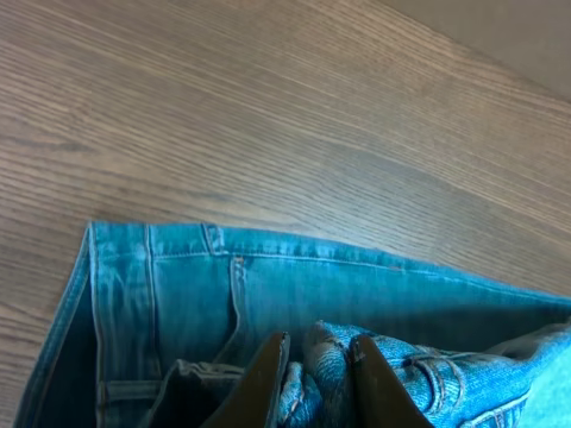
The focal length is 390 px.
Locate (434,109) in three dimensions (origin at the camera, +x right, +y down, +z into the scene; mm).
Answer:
(153, -107, 384)

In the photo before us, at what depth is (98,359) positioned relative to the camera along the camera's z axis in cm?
27.8

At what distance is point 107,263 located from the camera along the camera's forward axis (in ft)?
0.96

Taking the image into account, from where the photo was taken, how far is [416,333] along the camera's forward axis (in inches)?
12.99

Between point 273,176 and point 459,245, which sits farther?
point 459,245

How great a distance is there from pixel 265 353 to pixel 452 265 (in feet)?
1.05

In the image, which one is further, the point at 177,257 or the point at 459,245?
the point at 459,245

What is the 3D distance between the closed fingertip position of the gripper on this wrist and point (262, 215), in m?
0.23

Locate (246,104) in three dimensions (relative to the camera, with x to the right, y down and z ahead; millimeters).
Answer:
(-33, -96, 343)

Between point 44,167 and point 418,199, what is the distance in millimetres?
310

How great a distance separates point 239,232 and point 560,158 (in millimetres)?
369

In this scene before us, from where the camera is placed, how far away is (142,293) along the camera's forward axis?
294mm

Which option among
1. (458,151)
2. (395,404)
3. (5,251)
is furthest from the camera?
(458,151)

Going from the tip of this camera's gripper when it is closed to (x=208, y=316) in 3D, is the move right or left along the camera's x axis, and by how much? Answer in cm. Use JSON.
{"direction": "left", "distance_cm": 6.6}

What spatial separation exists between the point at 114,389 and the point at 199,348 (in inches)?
2.35

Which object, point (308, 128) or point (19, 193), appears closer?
point (19, 193)

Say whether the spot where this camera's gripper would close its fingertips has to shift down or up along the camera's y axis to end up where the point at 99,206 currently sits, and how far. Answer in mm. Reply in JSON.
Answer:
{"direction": "up", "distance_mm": 40}

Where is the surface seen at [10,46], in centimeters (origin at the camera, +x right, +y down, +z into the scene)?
(-20.8, -12.7, 31.2)

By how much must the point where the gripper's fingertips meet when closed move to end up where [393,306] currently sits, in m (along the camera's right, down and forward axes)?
(0.087, 0.047, 0.237)

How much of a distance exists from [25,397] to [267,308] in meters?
0.17

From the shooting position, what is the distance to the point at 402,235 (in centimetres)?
35.0

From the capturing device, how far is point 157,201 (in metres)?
0.31

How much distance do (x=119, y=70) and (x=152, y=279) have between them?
17.2 centimetres

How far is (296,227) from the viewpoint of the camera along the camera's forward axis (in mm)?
330

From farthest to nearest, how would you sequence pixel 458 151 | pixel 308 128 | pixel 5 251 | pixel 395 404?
pixel 458 151, pixel 308 128, pixel 5 251, pixel 395 404

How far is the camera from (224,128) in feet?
1.10

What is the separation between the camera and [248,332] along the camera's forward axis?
0.994 ft
